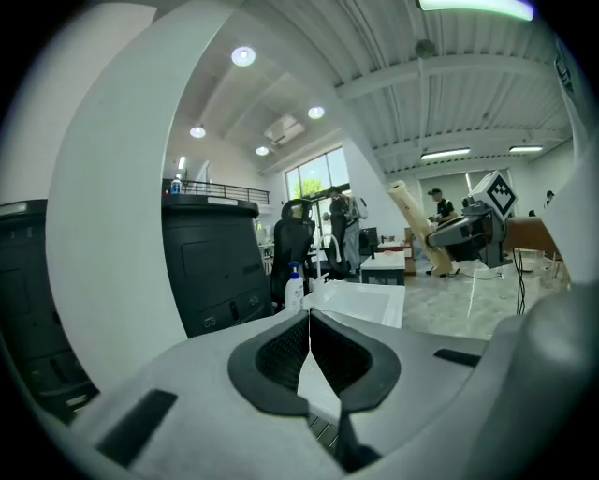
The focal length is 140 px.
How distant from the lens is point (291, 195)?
672.9 centimetres

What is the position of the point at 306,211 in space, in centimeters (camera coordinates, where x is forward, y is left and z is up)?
(107.4, -2.2, 22.4)

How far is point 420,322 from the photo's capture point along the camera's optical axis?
1274mm

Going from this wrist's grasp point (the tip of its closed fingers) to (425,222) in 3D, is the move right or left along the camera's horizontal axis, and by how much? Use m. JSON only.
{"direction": "right", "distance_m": 0.221}

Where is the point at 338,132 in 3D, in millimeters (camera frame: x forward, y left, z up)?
(4459, -1287, 4018)

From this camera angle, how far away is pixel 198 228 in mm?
464

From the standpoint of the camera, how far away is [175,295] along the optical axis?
14.57 inches

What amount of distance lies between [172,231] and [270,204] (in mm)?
7279

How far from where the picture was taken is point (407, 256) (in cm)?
265.0

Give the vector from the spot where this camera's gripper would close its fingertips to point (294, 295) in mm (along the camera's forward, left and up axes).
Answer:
(436, 45, -168)

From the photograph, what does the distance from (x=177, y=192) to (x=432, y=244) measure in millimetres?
1180

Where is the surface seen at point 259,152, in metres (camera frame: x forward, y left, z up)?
(5.491, 1.927, 3.872)

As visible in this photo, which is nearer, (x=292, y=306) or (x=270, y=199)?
(x=292, y=306)

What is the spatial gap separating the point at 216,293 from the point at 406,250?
131.77 inches

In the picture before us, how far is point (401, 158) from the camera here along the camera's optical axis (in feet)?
10.09

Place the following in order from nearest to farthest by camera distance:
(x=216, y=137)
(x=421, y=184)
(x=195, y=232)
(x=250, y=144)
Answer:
1. (x=195, y=232)
2. (x=421, y=184)
3. (x=216, y=137)
4. (x=250, y=144)

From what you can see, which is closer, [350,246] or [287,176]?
[350,246]

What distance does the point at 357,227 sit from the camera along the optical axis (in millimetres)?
2293

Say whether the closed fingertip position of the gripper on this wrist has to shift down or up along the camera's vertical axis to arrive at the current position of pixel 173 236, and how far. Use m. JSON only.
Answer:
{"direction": "up", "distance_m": 0.067}

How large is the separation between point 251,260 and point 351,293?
22.25 inches

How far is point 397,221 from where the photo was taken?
13.420 feet

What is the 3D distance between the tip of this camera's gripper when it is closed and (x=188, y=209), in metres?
0.54

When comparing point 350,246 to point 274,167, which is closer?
point 350,246

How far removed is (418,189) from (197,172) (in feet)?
26.48

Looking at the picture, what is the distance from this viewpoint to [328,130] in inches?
179.71

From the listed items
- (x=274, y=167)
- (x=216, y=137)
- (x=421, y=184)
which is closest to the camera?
(x=421, y=184)

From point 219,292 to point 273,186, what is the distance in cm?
736.7
